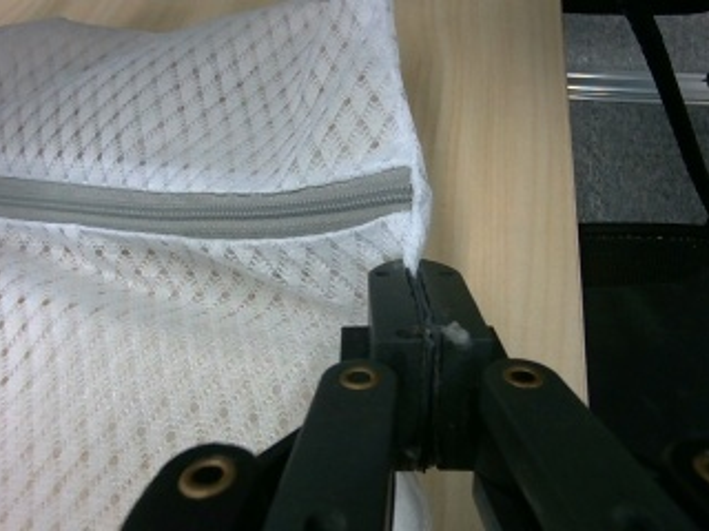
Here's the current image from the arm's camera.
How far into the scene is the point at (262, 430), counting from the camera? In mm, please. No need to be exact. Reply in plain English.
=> The point at (262, 430) has a depth from the camera of 100 mm.
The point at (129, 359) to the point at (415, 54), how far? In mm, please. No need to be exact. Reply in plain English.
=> The segment joining the point at (129, 359) and the point at (415, 54) has a length of 142 mm.
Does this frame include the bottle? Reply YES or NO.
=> NO.
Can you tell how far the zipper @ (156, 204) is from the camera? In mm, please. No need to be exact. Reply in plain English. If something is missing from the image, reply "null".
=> The distance between the camera and the zipper @ (156, 204) comes out to 149 mm.
